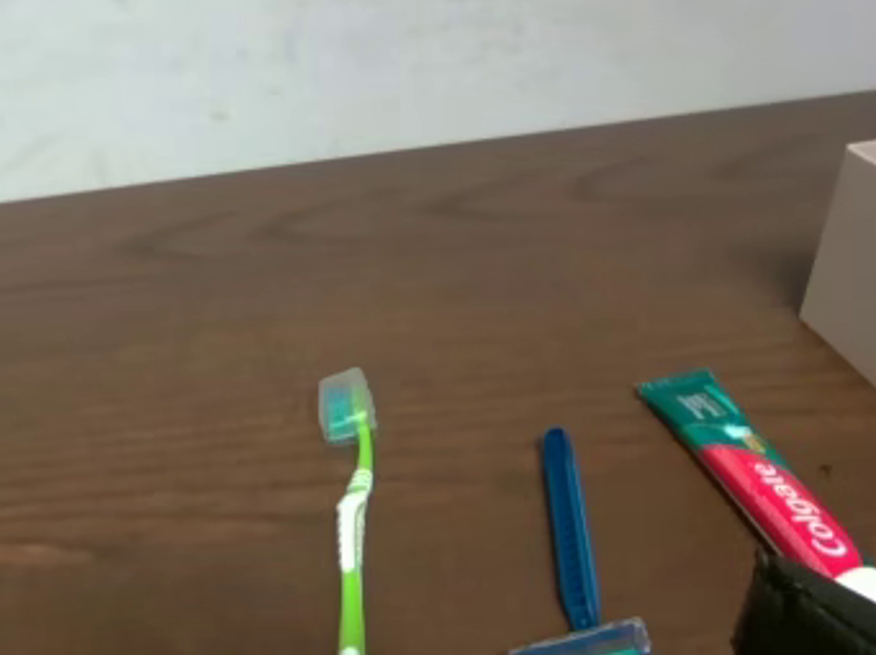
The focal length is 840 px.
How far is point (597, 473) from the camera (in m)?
0.336
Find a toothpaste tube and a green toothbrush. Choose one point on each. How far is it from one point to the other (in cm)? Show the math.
Toothpaste tube: pixel (687, 399), depth ≈ 35.1 cm
Green toothbrush: pixel (345, 391), depth ≈ 37.3 cm
Difference in the image plane ≈ 14.3 cm
Depth difference = 37.3 − 35.1 = 2.2 cm
Total distance = √(difference in the image plane² + depth difference²) = √(14.3² + 2.2²) = 14.5 cm
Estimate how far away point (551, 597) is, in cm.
29.0
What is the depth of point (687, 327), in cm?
41.3
